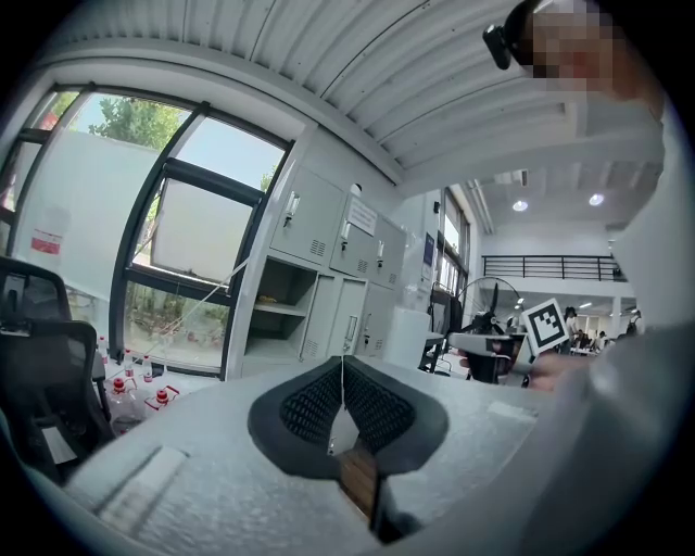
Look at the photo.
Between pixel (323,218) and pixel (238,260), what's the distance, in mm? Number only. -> 824
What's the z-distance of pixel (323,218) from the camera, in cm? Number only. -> 75.8
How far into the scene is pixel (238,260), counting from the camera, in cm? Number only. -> 112.9
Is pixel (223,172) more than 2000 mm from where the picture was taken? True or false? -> False
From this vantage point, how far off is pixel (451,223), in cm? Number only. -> 407.0
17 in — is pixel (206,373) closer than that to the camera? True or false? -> False
